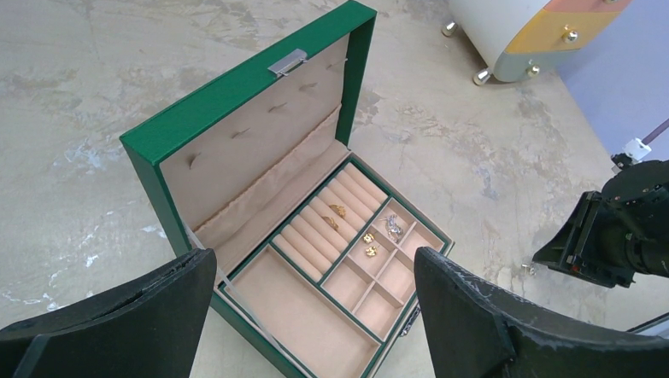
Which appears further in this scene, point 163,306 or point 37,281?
point 37,281

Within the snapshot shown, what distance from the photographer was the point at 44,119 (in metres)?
0.400

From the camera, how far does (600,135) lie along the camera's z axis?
76.3 cm

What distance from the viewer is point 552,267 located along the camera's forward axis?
0.473 metres

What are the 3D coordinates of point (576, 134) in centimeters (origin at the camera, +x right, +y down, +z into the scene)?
(47.8, -10.8, 72.4)

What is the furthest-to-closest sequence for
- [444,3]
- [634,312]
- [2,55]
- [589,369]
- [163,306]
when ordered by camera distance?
[444,3]
[634,312]
[2,55]
[163,306]
[589,369]

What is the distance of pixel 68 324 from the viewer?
0.231ft

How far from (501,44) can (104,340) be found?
66.5cm

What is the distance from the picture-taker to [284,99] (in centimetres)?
29.8

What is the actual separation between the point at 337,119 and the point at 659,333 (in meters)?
0.591

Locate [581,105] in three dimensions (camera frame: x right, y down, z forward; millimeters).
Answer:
(534, -181, 791)

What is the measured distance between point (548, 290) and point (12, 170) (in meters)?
0.677

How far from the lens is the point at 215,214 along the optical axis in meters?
0.304

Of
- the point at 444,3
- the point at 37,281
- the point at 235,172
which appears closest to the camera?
the point at 235,172

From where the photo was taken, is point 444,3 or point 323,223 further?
point 444,3

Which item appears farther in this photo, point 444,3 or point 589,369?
point 444,3

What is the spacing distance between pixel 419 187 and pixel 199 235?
1.093 feet

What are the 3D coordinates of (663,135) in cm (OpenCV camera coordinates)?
(60.0, -9.8, 66.7)

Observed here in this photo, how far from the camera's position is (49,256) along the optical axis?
0.344 meters

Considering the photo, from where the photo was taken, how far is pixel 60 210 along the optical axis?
14.37 inches

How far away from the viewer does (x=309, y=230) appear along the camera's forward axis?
383 mm

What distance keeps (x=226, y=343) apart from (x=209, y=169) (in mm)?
195

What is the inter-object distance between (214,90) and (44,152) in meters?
0.286
